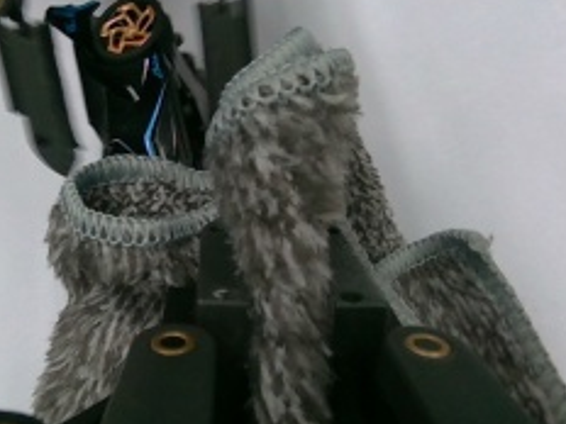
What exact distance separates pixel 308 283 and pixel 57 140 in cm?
11.0

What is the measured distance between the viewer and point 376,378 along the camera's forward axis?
0.073m

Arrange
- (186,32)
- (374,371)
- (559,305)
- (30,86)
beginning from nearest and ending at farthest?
(374,371) < (30,86) < (559,305) < (186,32)

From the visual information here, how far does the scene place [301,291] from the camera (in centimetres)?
7.8

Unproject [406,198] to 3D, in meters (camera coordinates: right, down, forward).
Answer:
(0.045, -0.005, 0.203)

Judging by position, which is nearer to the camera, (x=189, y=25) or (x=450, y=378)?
(x=450, y=378)

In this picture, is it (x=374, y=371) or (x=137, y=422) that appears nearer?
(x=137, y=422)

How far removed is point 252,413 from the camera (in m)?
0.075

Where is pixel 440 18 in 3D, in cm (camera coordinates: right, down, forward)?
(6.7, -8.4, 24.2)

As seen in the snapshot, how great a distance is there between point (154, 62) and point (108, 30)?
16mm

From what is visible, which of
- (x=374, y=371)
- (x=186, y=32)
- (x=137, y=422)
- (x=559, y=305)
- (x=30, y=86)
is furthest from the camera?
(x=186, y=32)

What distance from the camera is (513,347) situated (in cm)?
10.6

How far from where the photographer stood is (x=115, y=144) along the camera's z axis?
0.154m

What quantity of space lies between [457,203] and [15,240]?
164mm

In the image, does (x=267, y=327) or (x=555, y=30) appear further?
(x=555, y=30)

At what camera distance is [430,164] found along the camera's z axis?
0.689 ft

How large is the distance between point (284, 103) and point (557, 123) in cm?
17.1

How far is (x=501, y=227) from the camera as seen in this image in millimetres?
200

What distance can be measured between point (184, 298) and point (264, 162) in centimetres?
2.6

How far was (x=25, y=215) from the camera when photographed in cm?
19.1

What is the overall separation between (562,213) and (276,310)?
0.533 ft

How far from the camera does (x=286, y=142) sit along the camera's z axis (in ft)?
0.284

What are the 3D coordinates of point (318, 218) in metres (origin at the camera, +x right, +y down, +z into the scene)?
(0.005, 0.001, 0.087)
